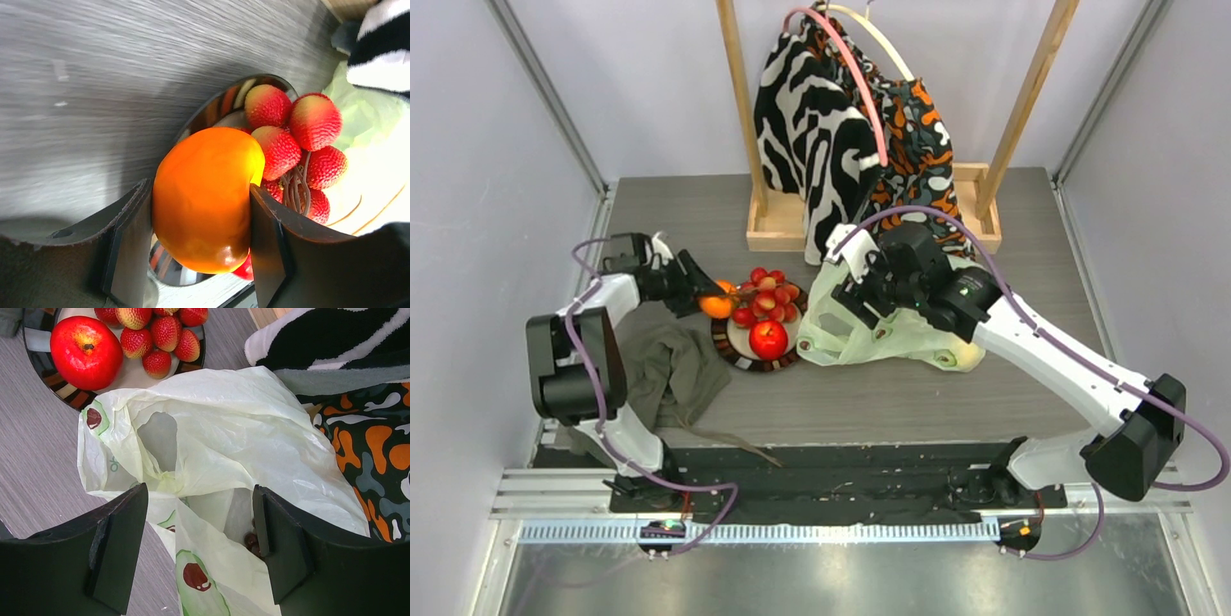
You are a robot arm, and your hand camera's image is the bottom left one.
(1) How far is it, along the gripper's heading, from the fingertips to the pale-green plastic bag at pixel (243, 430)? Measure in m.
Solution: Close to 0.122 meters.
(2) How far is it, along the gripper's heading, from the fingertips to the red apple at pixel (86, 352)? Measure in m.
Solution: Close to 0.177 meters.
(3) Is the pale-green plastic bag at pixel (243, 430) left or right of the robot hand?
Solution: The answer is right.
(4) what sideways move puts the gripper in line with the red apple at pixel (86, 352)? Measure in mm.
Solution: Estimate: 126 millimeters left.
